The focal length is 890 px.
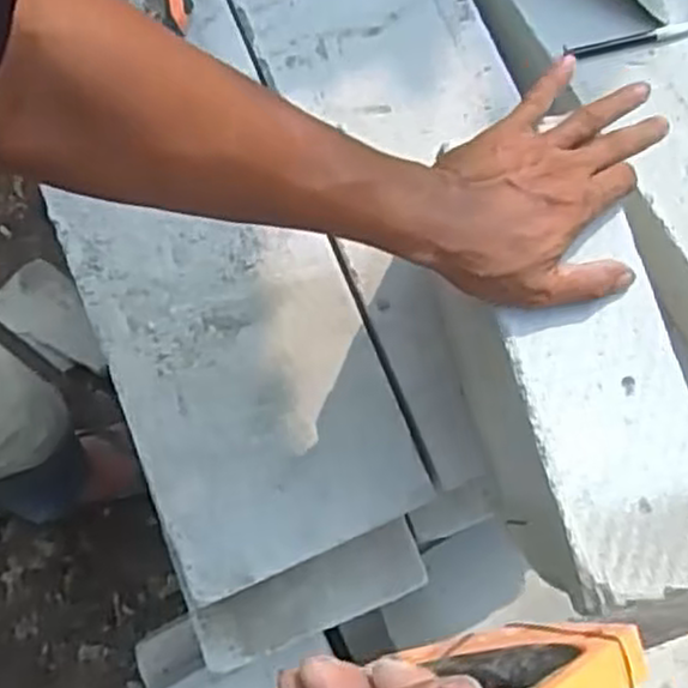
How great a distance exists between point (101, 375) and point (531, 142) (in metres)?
0.872

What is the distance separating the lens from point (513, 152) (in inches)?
19.74

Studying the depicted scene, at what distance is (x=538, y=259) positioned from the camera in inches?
19.30

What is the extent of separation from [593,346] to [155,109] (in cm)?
29.2

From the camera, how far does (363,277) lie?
28.60 inches

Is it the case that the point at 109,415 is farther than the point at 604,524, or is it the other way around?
the point at 109,415

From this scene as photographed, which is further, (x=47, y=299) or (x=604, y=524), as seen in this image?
(x=47, y=299)

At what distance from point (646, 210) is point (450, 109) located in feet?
0.621

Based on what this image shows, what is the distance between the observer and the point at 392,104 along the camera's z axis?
748mm

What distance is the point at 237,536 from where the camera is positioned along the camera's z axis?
0.702 m

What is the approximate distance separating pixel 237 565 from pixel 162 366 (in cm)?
16.3

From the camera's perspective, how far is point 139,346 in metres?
0.724

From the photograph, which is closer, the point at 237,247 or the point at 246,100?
the point at 246,100

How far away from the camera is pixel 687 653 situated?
906mm

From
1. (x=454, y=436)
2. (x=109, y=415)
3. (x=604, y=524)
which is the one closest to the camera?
(x=604, y=524)

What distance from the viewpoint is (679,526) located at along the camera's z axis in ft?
1.661

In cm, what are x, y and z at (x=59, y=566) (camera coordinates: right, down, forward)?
(-37.7, 29.3, 127.2)

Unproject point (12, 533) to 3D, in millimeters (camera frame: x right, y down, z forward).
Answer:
(-440, 249, 1271)

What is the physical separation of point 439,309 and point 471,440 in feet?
0.351

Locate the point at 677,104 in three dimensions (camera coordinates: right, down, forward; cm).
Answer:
(29.2, -20.9, 73.7)

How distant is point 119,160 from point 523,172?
23.4 centimetres

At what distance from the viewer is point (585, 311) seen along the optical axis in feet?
1.714

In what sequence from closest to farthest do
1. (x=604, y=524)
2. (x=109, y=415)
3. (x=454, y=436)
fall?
(x=604, y=524)
(x=454, y=436)
(x=109, y=415)
